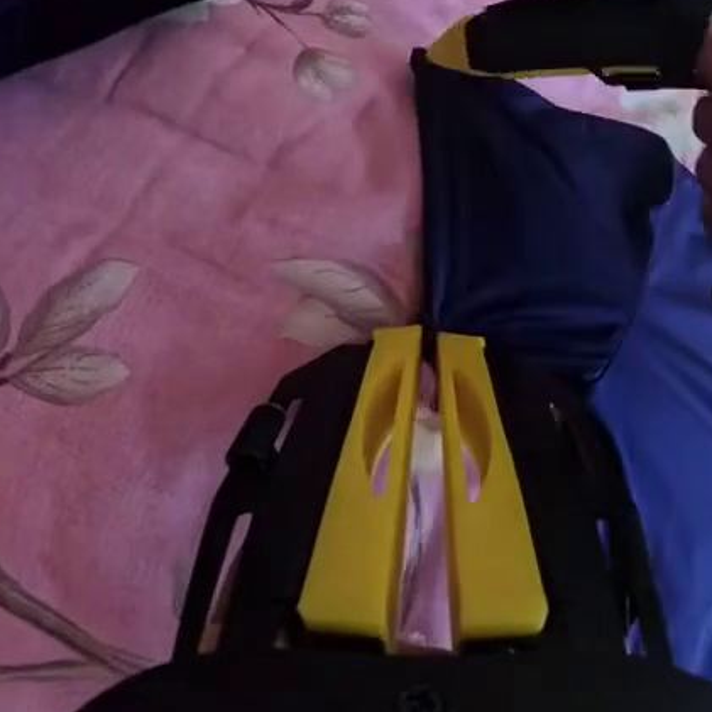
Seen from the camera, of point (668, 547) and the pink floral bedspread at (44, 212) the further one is point (668, 547).
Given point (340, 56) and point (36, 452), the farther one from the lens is point (340, 56).
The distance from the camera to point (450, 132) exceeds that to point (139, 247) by 0.043 metres.
